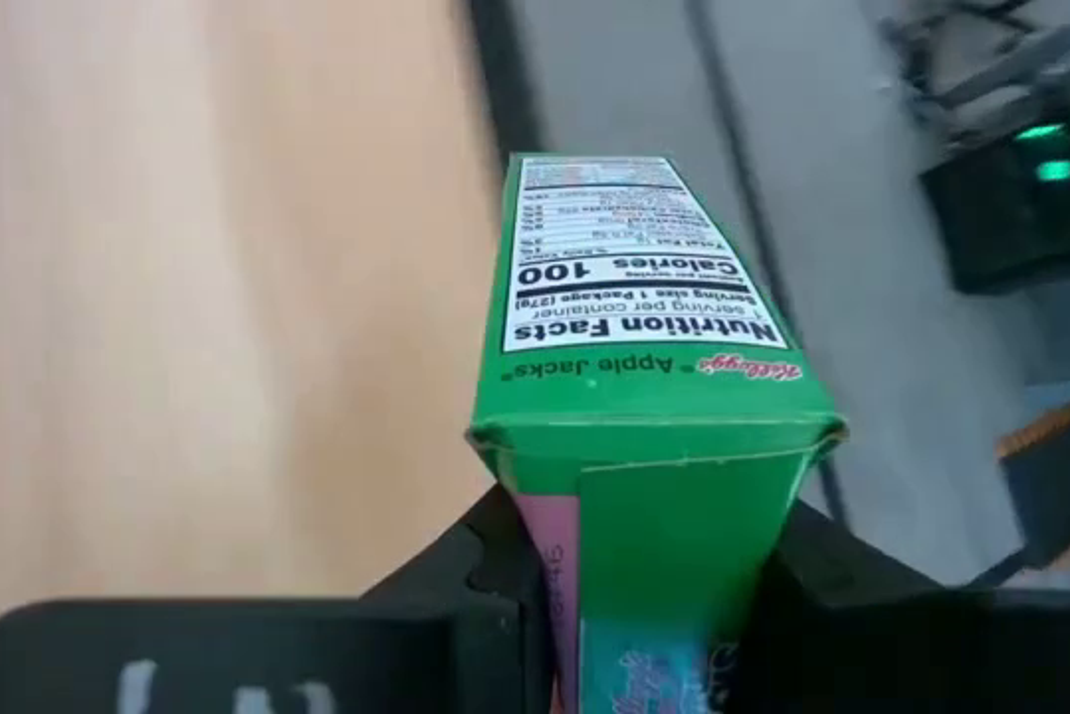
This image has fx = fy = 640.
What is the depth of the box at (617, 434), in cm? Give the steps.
Physical size ≈ 3.6 cm
Edges: (473, 413), (810, 463)
Apparent size = sqrt((810 - 473)^2 + (463 - 413)^2) = 341 px
Distance from the camera = focal length * physical size / apparent size = 640 * 3.6 / 341 = 6.8 cm
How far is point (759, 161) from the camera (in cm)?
191.7
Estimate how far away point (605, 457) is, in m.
0.07
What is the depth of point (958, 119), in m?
2.49
